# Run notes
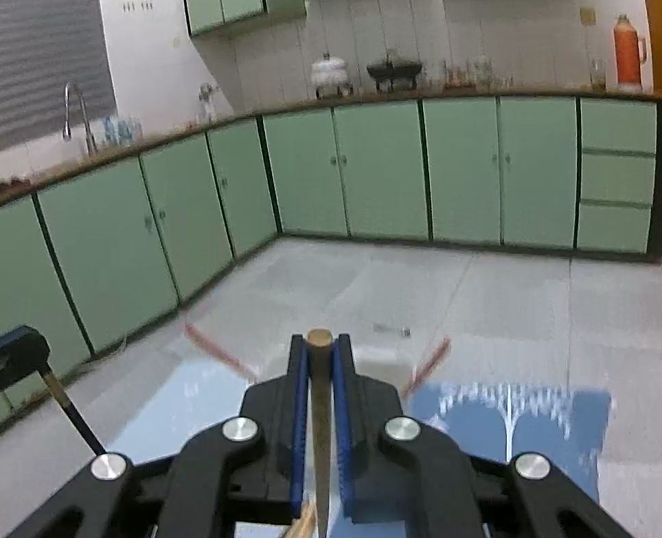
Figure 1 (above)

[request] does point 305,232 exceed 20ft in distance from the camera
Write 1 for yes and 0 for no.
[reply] 0
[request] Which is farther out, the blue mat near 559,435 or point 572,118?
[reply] point 572,118
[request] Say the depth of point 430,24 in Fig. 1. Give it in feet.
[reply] 6.8
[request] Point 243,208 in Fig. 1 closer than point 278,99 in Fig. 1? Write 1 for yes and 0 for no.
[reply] 1
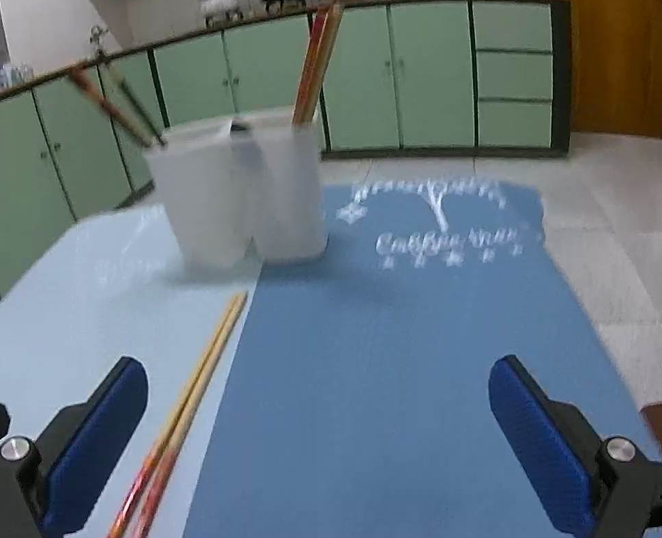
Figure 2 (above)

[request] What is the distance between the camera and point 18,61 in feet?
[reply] 5.2
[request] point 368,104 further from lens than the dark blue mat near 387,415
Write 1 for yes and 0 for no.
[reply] 1
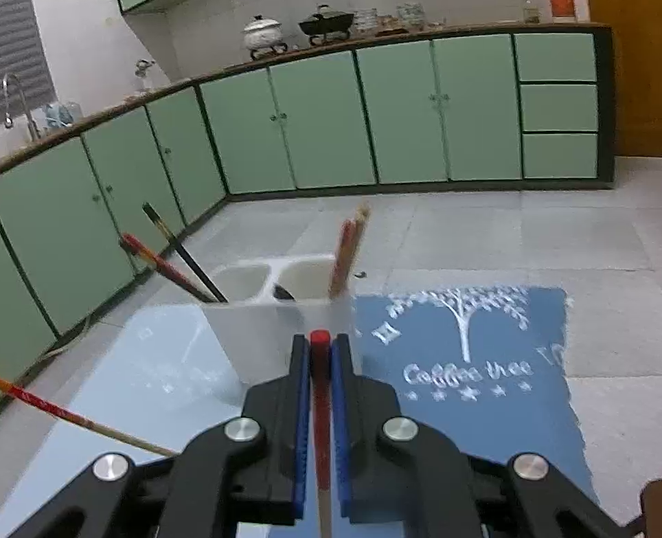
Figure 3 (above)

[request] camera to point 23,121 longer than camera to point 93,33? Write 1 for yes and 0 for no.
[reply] 0
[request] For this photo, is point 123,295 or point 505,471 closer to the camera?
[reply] point 505,471
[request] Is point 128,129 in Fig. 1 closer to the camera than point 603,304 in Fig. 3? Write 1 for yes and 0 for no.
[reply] 0
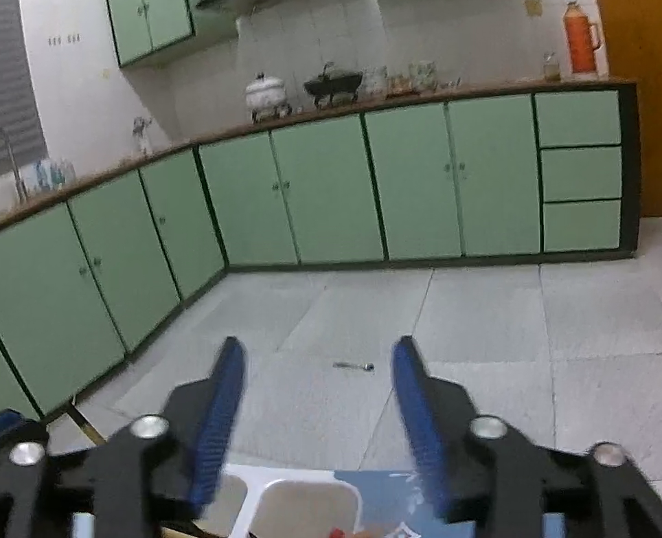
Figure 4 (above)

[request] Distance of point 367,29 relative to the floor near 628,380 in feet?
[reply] 6.7
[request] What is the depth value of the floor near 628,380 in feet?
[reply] 3.3
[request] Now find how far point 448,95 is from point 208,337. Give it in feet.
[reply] 4.7
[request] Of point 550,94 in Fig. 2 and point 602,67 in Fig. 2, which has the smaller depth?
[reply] point 550,94 in Fig. 2
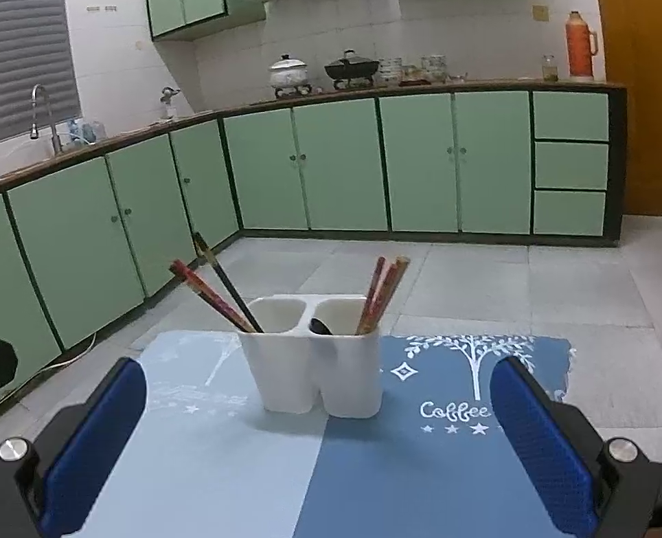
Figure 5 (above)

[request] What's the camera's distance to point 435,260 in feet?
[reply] 6.4
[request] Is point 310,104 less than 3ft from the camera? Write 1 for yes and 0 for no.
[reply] 0
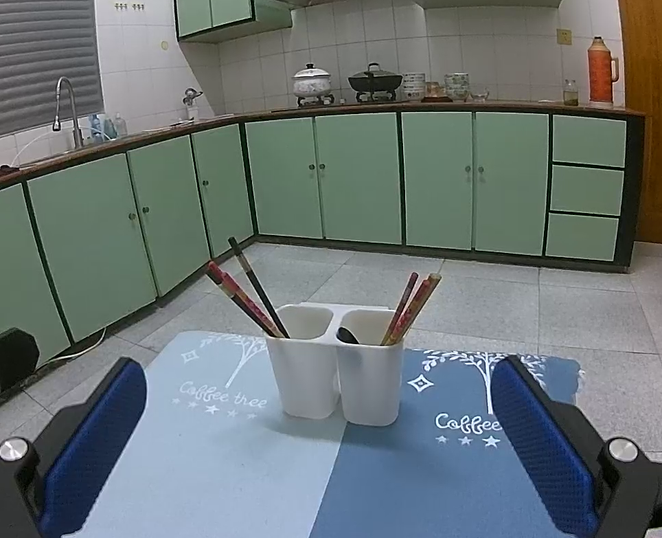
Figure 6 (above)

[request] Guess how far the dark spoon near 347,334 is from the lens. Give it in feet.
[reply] 1.4
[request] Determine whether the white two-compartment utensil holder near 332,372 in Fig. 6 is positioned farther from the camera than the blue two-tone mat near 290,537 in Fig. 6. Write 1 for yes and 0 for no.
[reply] 1
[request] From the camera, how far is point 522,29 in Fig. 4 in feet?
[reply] 5.7
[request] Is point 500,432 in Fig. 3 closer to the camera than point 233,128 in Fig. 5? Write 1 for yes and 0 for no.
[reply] 1
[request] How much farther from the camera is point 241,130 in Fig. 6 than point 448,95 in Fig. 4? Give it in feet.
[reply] 2.5
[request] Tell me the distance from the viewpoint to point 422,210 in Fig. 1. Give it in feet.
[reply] 6.8
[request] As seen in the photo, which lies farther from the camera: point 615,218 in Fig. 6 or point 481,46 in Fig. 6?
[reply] point 481,46 in Fig. 6
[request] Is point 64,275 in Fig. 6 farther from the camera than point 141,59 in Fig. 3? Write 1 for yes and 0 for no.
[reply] 0
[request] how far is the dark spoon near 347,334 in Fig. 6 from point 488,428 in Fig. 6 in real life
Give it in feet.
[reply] 0.7
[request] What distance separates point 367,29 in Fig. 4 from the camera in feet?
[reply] 6.6
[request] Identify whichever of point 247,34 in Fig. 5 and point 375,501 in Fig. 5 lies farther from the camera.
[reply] point 247,34 in Fig. 5
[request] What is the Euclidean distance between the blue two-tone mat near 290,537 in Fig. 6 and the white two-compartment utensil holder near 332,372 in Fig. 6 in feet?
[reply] 0.6
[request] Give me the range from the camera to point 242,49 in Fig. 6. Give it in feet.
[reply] 8.8
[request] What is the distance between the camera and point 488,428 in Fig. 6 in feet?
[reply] 1.4
